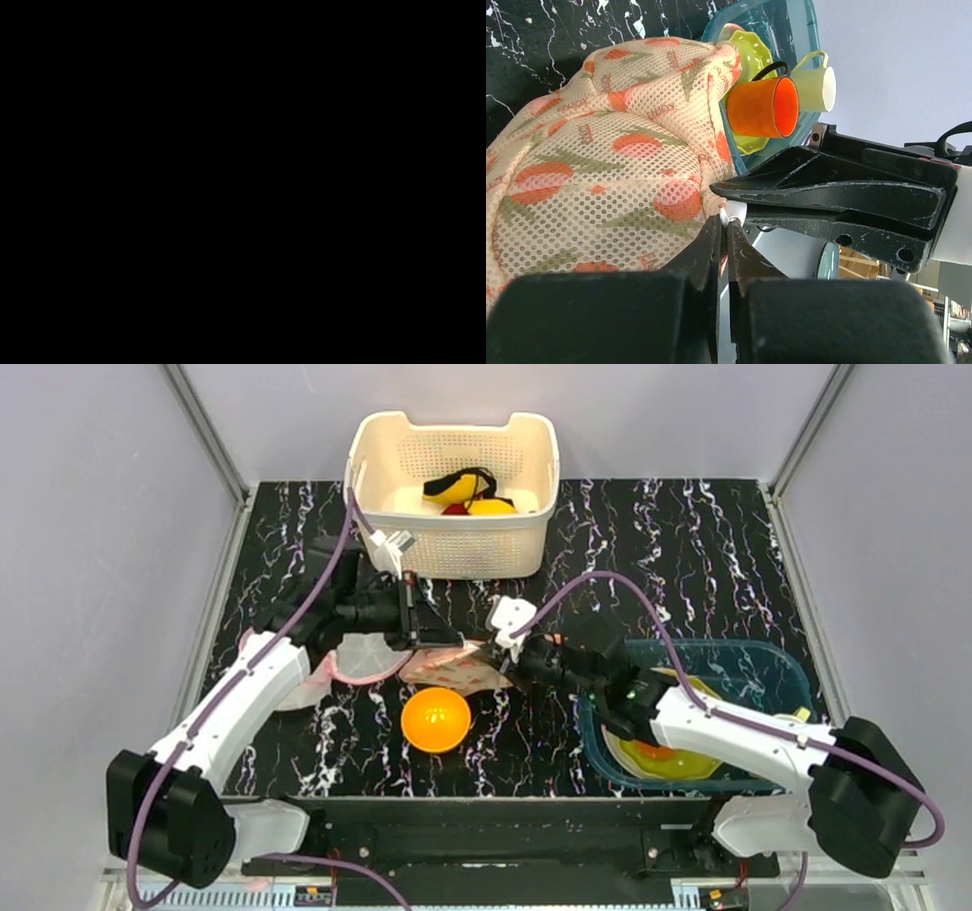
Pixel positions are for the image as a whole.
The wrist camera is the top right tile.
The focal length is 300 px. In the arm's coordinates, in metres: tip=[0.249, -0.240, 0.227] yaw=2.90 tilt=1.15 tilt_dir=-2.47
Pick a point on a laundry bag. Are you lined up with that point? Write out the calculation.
Laundry bag: at (600, 151)
Going straight down, the gripper lands at: (696, 218)
Offset right in the image ≈ -0.033 m
Offset up in the image ≈ 0.035 m
Image right, in the arm's axes = (cos(yaw), sin(yaw)) = (cos(2.90), sin(2.90)) = (-0.971, 0.239)
Image up, in the arm's axes = (-sin(yaw), cos(yaw)) = (-0.239, -0.971)
Move = offset right × image right + offset up × image up = -0.033 × (-0.971, 0.239) + 0.035 × (-0.239, -0.971) = (0.024, -0.042) m
New position = tip + move = (0.249, -0.240) + (0.024, -0.042) = (0.273, -0.282) m
Distance to move = √(0.024² + (-0.042)²) = 0.048 m
Lined up (within 0.02 m)? 0.048 ≥ 0.02, so no
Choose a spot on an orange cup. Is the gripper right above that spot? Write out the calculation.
Orange cup: at (763, 106)
Going straight down, the gripper lands at: (696, 218)
Offset right in the image ≈ 0.250 m
Offset up in the image ≈ 0.114 m
Image right, in the arm's axes = (cos(yaw), sin(yaw)) = (cos(2.90), sin(2.90)) = (-0.971, 0.239)
Image up, in the arm's axes = (-sin(yaw), cos(yaw)) = (-0.239, -0.971)
Move = offset right × image right + offset up × image up = 0.250 × (-0.971, 0.239) + 0.114 × (-0.239, -0.971) = (-0.270, -0.051) m
New position = tip + move = (0.249, -0.240) + (-0.270, -0.051) = (-0.021, -0.291) m
Distance to move = √((-0.270)² + (-0.051)²) = 0.275 m
Lined up (within 0.02 m)? 0.275 ≥ 0.02, so no
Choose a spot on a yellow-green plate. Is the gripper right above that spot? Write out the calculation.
Yellow-green plate: at (748, 144)
Going straight down, the gripper lands at: (696, 218)
Offset right in the image ≈ 0.312 m
Offset up in the image ≈ 0.068 m
Image right, in the arm's axes = (cos(yaw), sin(yaw)) = (cos(2.90), sin(2.90)) = (-0.971, 0.239)
Image up, in the arm's axes = (-sin(yaw), cos(yaw)) = (-0.239, -0.971)
Move = offset right × image right + offset up × image up = 0.312 × (-0.971, 0.239) + 0.068 × (-0.239, -0.971) = (-0.319, 0.009) m
New position = tip + move = (0.249, -0.240) + (-0.319, 0.009) = (-0.070, -0.231) m
Distance to move = √((-0.319)² + 0.009²) = 0.319 m
Lined up (within 0.02 m)? 0.319 ≥ 0.02, so no
